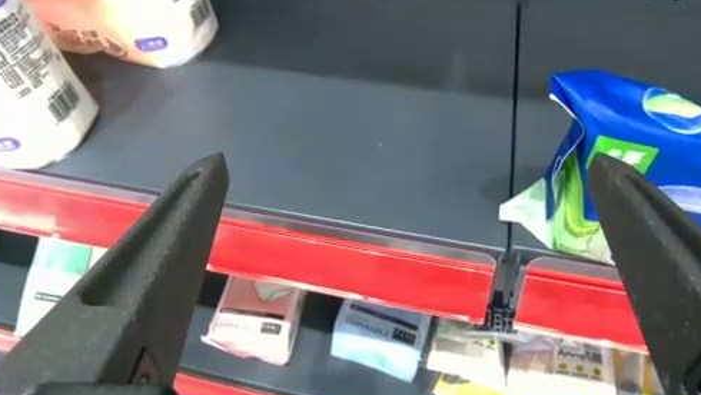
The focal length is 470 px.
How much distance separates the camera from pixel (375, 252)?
Roughly 10.5 inches.
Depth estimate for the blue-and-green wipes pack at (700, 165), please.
Roughly 6.4 inches.
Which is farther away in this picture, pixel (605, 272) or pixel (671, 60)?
Pixel (671, 60).
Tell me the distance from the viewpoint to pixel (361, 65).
Roughly 14.6 inches.
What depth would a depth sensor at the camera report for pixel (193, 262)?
Roughly 4.2 inches.
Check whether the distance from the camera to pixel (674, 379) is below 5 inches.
Yes.
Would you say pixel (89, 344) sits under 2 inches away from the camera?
No.
